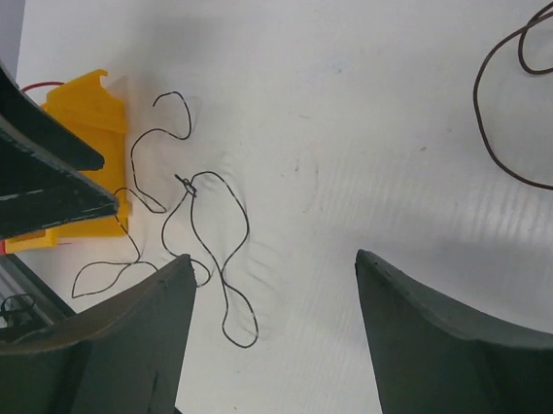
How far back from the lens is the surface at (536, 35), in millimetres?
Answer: Approximately 181 millimetres.
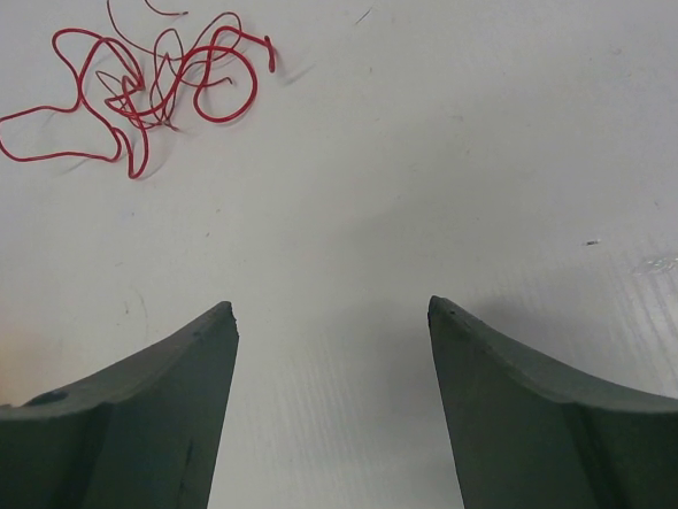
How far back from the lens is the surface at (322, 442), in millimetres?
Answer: Approximately 225 millimetres.
